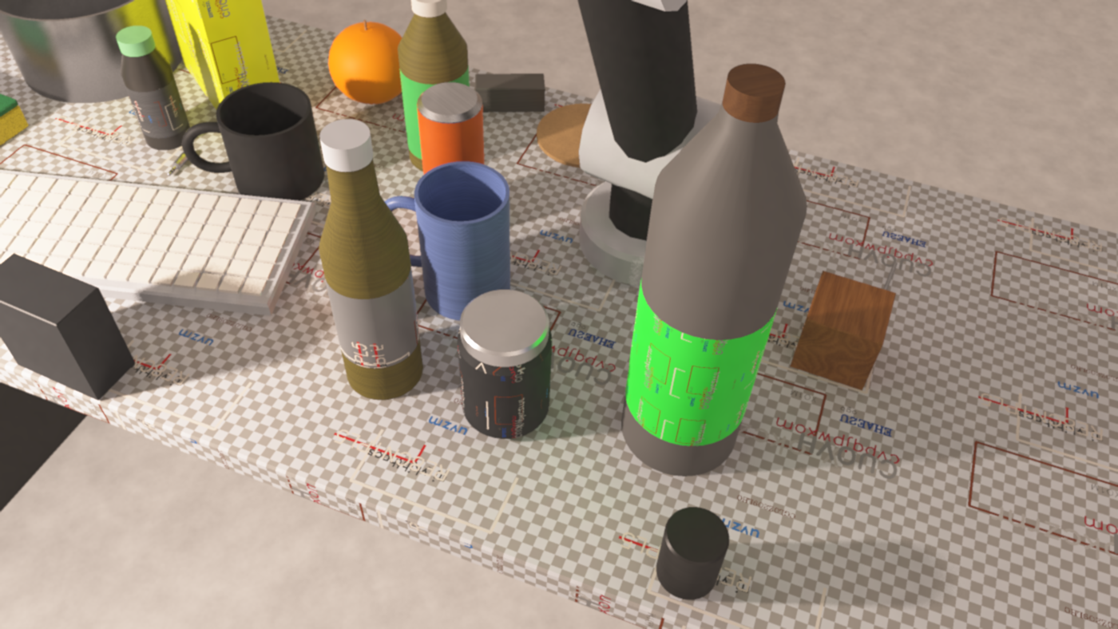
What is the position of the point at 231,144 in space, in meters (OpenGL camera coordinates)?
(-0.286, 0.149, -0.819)

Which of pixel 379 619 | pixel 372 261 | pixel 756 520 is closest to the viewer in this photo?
pixel 372 261

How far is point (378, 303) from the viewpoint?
25.26 inches

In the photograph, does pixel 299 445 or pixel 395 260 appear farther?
pixel 299 445

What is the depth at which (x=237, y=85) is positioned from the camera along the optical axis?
0.894 metres

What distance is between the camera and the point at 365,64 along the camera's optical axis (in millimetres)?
915

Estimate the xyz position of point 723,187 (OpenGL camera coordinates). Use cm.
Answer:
(8.8, 6.8, -50.2)

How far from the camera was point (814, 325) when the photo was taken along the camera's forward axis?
714 mm

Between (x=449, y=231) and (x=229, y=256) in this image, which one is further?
(x=229, y=256)

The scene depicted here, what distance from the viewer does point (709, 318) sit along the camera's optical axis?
55.6cm

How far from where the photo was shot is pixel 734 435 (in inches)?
26.51

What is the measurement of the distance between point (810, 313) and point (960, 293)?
7.42 inches

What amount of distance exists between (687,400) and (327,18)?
215.5 centimetres

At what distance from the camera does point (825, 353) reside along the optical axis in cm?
73.0

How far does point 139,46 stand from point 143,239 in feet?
0.583

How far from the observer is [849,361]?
0.725 meters

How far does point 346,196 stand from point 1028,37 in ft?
8.172
